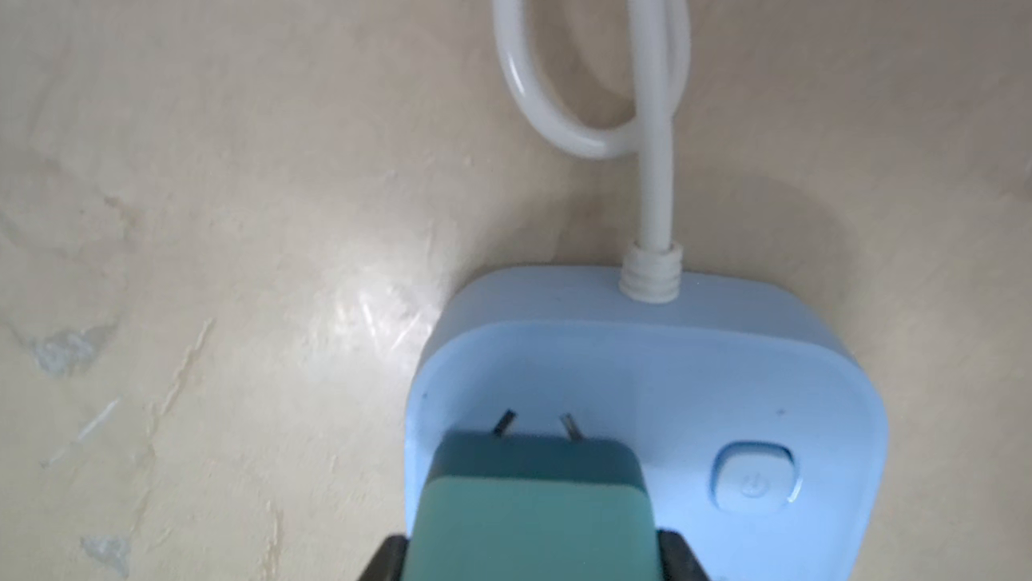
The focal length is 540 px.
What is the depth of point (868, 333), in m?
0.128
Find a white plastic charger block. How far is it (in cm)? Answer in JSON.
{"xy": [716, 380], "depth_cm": 10.1}
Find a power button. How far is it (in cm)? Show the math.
Location: (754, 467)
Opposite edges: (712, 479), (798, 479)
Apparent size = 798 - 712 = 86 px
Real size ≈ 1.7 cm
Distance from the camera = focal length · real size / apparent size = 540 · 1.7 / 86 = 10.7 cm
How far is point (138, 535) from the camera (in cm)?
16.6
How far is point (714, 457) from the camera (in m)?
0.107
